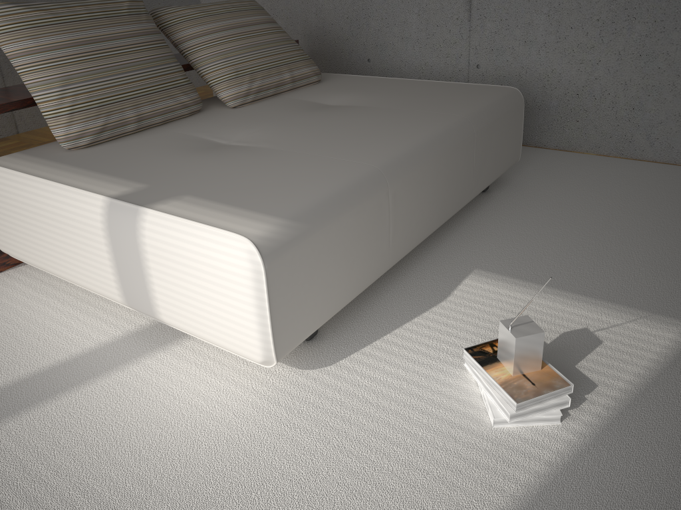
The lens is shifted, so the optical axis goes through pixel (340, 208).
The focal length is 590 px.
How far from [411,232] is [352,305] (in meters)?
0.38

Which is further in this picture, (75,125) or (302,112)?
(302,112)

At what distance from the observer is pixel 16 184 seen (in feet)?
7.38

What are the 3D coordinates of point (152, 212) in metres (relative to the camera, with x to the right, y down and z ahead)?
(-0.58, 0.01, 1.82)

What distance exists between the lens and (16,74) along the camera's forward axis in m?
4.83

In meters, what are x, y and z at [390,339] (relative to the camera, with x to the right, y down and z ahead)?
(0.17, 0.45, 2.01)

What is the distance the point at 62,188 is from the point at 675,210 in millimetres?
2710

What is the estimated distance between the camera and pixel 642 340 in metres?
1.93

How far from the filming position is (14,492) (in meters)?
1.49

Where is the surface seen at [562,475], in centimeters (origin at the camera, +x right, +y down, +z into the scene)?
(55, 66, 145)

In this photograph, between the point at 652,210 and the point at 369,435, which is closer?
the point at 369,435

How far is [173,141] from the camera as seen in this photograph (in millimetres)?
2535

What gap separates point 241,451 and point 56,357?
0.84 metres

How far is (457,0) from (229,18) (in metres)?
1.52

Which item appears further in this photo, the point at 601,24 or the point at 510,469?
the point at 601,24

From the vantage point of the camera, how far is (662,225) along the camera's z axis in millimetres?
2702

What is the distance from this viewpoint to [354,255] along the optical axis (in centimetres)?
199

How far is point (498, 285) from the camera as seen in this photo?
229cm

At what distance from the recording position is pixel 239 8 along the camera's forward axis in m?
3.36

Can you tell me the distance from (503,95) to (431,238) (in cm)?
91

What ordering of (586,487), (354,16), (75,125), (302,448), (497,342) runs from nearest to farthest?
1. (586,487)
2. (302,448)
3. (497,342)
4. (75,125)
5. (354,16)

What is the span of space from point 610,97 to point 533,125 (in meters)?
0.50

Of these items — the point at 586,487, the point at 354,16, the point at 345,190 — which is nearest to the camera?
the point at 586,487
